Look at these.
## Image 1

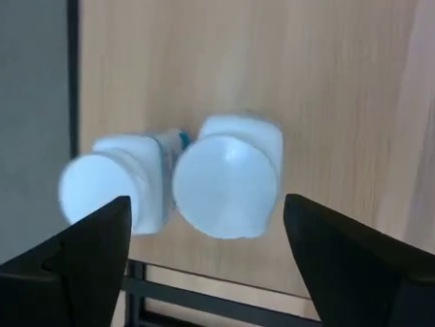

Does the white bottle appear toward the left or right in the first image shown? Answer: Left
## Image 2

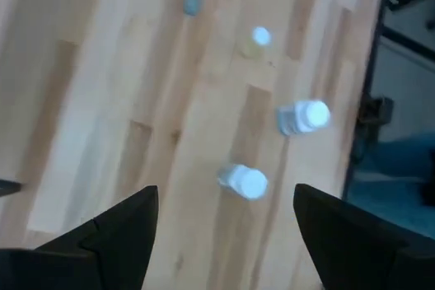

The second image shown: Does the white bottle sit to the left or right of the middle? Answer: Right
